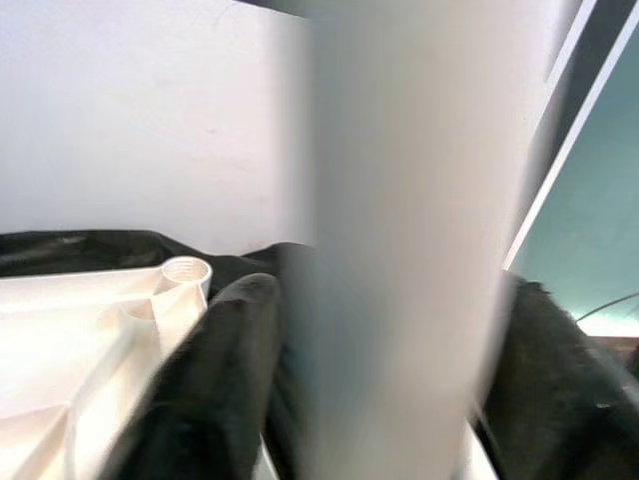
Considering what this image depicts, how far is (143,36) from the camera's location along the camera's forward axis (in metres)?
0.41

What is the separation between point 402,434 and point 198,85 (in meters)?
0.45

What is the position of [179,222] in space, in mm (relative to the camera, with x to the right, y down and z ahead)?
(-177, -19, 496)

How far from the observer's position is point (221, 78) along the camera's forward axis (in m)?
0.45

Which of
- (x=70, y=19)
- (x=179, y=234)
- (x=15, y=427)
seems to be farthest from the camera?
(x=179, y=234)

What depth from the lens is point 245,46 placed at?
0.44 meters

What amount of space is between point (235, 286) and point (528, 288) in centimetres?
5.4

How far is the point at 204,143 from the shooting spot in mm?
473

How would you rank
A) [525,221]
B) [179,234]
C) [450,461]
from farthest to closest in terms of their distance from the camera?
[525,221], [179,234], [450,461]

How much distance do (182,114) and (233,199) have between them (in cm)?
11.5

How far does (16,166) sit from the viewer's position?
16.61 inches

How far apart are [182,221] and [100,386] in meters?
0.23

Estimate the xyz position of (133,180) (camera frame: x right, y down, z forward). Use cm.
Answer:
(-21.8, -6.6, 46.2)

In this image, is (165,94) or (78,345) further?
(165,94)

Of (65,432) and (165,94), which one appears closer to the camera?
(65,432)

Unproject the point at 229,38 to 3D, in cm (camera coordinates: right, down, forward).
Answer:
(-10.3, -21.6, 43.7)

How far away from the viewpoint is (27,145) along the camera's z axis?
41.9cm

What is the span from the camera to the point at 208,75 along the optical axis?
1.462 ft

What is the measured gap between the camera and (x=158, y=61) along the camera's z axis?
42.6 cm

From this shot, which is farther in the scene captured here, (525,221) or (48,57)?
(525,221)

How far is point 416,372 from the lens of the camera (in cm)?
6.7

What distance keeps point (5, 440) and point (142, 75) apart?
0.34m

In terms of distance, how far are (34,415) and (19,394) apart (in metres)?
0.02
